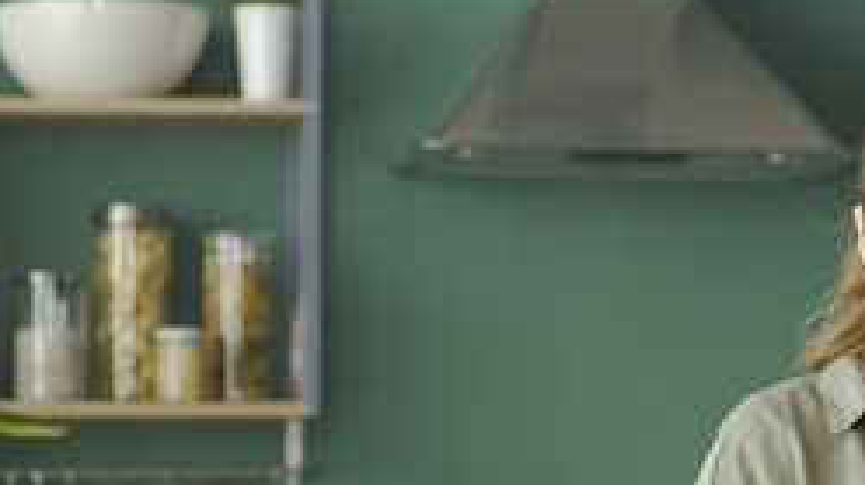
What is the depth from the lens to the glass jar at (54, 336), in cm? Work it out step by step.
Opposite edges: (48, 270), (48, 403)
Physical size across the line of sight ≈ 21.7 cm
Apparent size = 403 − 270 = 133 px
Focal length ≈ 3620 px
Depth = focal length × physical size ÷ apparent size = 3620 × 21.7 ÷ 133 = 590.6 cm
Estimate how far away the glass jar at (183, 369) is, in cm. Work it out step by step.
Opposite edges: (183, 325), (183, 404)
Physical size across the line of sight ≈ 12.7 cm
Apparent size = 404 − 325 = 79 px
Depth = focal length × physical size ÷ apparent size = 3620 × 12.7 ÷ 79 = 581.9 cm
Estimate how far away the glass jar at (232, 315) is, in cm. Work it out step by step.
Opposite edges: (236, 229), (236, 401)
Physical size across the line of sight ≈ 28.2 cm
Apparent size = 401 − 229 = 172 px
Depth = focal length × physical size ÷ apparent size = 3620 × 28.2 ÷ 172 = 593.5 cm
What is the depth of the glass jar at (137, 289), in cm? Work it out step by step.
Opposite edges: (135, 203), (128, 402)
Physical size across the line of sight ≈ 32.5 cm
Apparent size = √((135 − 128)² + (402 − 203)²) = 199 px
Depth = focal length × physical size ÷ apparent size = 3620 × 32.5 ÷ 199 = 591.2 cm
